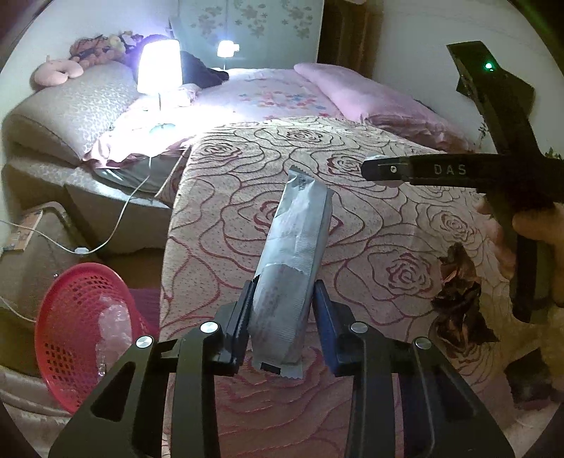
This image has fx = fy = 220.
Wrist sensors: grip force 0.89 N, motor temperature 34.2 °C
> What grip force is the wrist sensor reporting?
The reported grip force is 0.89 N.
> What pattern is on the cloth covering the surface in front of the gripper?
Outlined roses
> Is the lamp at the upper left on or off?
On
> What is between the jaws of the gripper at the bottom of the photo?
A long silver wrapper
> Find the distance between the spot at (375,178) and the camera. [cm] Round it. Answer in a sentence.
The depth of the spot at (375,178) is 16cm.
> Has the long silver wrapper at (292,268) got more than 24cm of space between it and the camera? Answer yes or no.
no
> Given the spot at (200,196) and the spot at (292,190), return the one farther from the camera. Answer in a sentence.
Measured from the camera, the farther of the spot at (200,196) and the spot at (292,190) is the spot at (200,196).
> Looking at this photo, what's the depth of the spot at (370,226)? [cm] Round it. Answer in a sentence.
Measured from the camera, the spot at (370,226) is 21cm away.
